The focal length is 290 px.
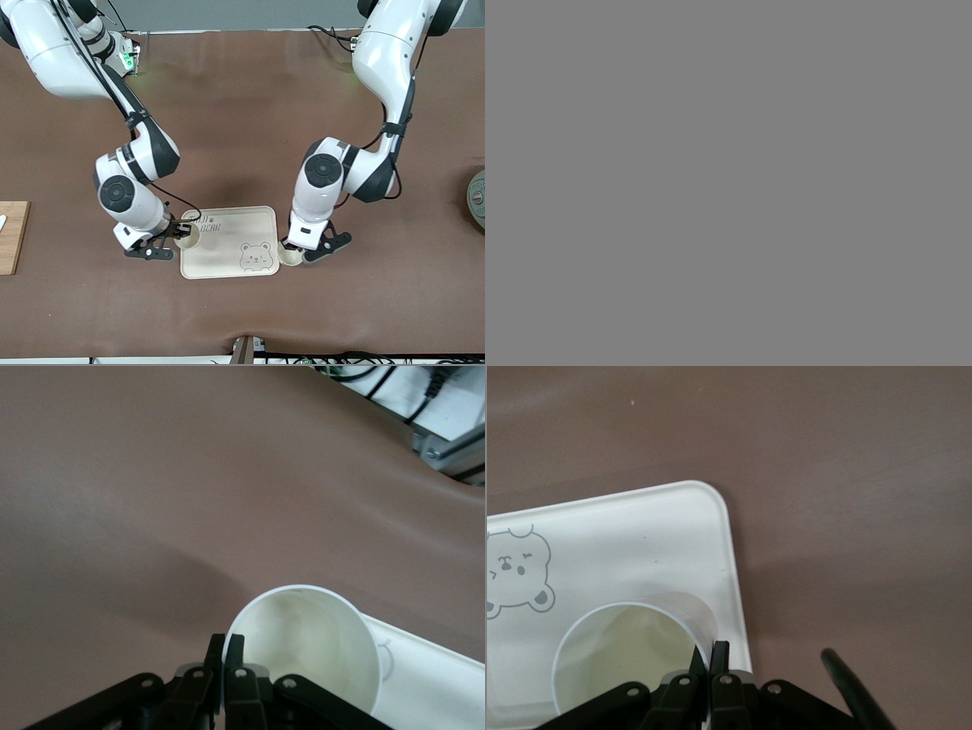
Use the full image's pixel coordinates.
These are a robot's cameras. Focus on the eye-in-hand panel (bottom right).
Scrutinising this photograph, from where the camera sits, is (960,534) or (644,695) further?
(960,534)

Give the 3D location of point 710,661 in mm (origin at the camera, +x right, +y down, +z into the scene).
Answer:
(-10, 53, 137)

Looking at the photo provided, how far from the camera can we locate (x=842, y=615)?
10.55 inches

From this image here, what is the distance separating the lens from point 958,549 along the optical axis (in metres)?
0.25

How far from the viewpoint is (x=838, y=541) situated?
0.26 metres

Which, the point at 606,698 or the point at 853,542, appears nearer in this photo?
the point at 606,698

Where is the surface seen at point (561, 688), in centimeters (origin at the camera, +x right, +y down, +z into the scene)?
(-8.3, 6.8, 14.2)

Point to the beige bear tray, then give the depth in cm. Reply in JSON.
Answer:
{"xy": [638, 540], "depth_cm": 28.1}

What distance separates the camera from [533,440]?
28.6 cm

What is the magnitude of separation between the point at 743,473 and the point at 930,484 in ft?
0.53

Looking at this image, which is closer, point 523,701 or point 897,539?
point 897,539

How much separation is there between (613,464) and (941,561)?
1.024 feet

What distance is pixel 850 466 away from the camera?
0.26 meters

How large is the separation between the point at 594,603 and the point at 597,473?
12.9 cm

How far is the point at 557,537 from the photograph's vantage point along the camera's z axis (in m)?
0.29

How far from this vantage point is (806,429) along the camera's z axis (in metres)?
0.26

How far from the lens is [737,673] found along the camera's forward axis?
134mm

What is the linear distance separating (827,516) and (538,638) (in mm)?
316
